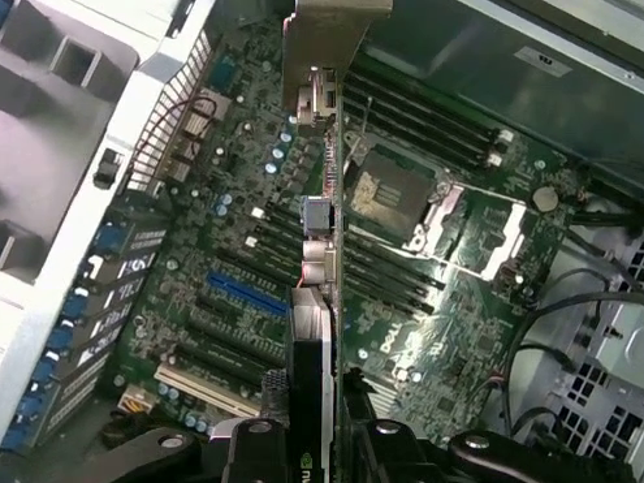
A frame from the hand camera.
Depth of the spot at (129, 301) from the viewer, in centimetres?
37.3 cm, roughly.
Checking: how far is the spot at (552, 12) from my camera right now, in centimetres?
Roughly 25.5 cm.
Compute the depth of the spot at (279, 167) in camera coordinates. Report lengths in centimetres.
Around 39.5 cm.
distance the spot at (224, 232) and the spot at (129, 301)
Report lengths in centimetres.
The distance is about 8.8 cm.
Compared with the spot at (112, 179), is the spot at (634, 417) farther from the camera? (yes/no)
Yes
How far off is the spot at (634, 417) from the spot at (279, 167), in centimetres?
Around 30.5 cm.
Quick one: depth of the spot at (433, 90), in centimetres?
It's 40.3 cm away.
